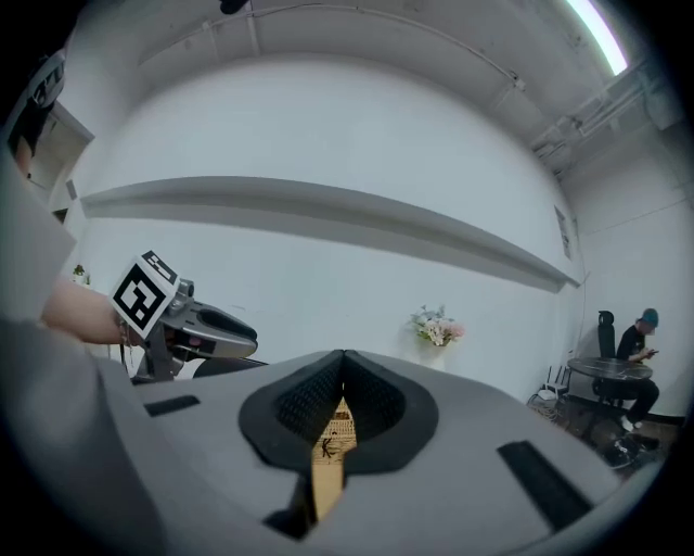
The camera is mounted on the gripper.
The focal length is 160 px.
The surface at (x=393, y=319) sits 70 cm from the camera.
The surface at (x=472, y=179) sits 69 cm from the camera.
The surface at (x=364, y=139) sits 62 cm from the camera.
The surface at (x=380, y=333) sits 68 cm from the camera.
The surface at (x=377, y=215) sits 73 cm from the camera.
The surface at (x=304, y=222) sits 69 cm from the camera.
